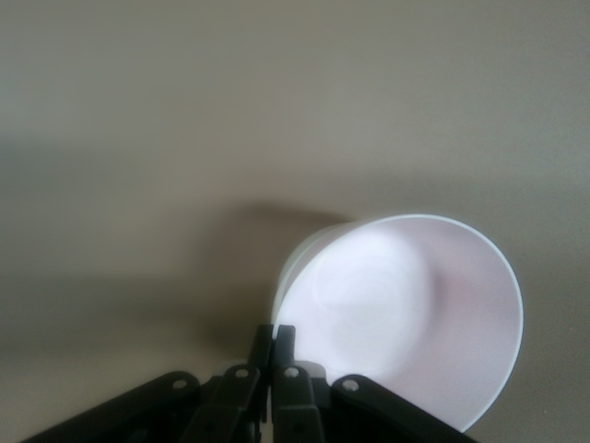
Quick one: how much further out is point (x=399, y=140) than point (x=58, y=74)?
Roughly 4.9 cm
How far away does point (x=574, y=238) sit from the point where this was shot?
Roughly 28.5 cm
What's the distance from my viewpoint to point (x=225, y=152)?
Roughly 21.6 cm
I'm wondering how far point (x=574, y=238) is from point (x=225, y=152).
Roughly 28.1 cm
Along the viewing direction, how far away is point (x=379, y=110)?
Roughly 23.2 cm
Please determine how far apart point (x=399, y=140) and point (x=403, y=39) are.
Roughly 6.4 cm
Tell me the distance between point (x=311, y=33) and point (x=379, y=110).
Roughly 6.3 cm
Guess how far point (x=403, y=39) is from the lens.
Roughly 22.7 cm
